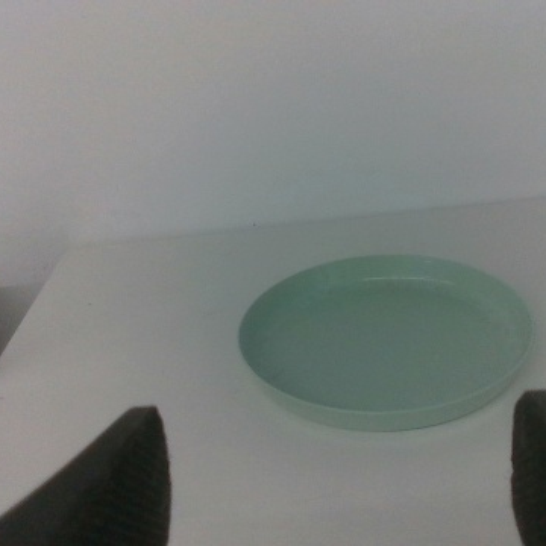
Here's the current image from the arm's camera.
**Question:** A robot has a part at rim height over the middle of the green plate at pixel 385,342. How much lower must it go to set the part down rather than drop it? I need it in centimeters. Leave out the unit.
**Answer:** 1.6

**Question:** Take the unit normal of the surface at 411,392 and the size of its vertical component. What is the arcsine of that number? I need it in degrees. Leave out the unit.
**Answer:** 90

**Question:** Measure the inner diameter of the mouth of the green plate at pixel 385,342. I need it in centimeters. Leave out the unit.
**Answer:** 19.1

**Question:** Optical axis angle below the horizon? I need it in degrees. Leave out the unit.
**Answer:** 26

